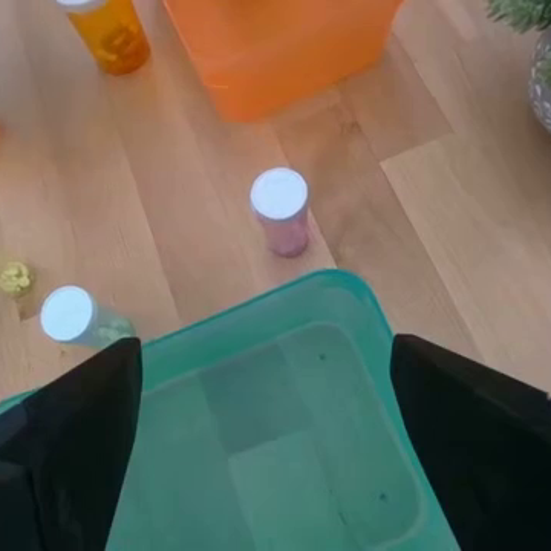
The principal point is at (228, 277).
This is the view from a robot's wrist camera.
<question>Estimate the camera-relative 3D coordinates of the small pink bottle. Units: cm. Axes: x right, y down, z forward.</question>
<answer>(2.5, -3.9, 23.0)</answer>
